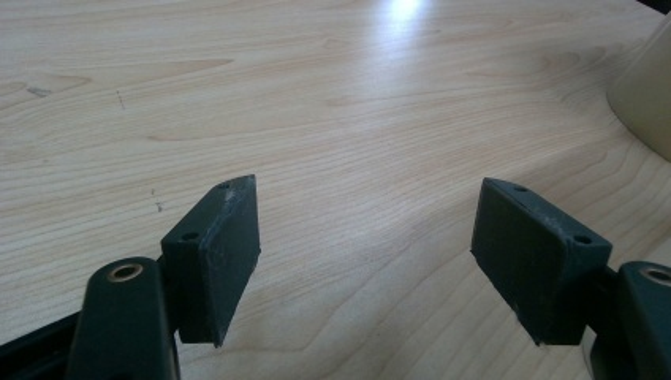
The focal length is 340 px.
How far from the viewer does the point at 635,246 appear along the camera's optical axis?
16.6 centimetres

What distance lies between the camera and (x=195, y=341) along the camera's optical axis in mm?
70

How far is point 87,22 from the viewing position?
200mm

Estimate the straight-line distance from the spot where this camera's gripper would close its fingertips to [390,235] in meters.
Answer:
0.036

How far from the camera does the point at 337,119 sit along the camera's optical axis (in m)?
0.185

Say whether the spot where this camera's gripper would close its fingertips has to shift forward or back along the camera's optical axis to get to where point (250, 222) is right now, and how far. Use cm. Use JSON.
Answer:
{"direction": "back", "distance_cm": 2.3}

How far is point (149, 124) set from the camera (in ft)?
0.521

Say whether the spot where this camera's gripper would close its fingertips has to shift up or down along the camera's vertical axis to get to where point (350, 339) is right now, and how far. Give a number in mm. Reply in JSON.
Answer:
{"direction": "down", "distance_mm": 43}

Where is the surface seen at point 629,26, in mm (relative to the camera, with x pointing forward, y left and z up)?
(381, -327, 183)

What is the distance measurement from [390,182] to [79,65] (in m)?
0.169

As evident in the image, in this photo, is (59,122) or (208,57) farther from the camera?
(208,57)

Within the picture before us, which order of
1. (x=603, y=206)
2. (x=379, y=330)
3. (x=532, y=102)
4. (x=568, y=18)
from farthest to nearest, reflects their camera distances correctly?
(x=568, y=18) > (x=532, y=102) > (x=603, y=206) > (x=379, y=330)

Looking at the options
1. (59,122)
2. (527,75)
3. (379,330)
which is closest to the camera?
(379,330)

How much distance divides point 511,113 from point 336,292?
0.173 m

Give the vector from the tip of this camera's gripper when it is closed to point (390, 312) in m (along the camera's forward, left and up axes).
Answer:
(0.010, -0.010, -0.037)

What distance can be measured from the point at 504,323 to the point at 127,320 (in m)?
0.126

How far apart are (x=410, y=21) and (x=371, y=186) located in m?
0.190

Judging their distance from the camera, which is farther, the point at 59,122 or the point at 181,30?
the point at 181,30

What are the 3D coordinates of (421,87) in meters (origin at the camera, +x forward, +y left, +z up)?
(0.221, -0.055, 0.066)

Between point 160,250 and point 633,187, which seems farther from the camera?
point 633,187

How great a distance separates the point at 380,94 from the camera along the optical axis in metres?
0.207

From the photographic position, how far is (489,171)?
7.14 inches

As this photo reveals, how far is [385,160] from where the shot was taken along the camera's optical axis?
0.564ft

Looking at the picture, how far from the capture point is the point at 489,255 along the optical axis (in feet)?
0.310

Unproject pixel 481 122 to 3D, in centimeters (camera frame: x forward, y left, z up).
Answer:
(20.8, -8.9, 4.1)

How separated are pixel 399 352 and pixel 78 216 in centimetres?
12.5

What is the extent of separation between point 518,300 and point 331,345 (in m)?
0.060
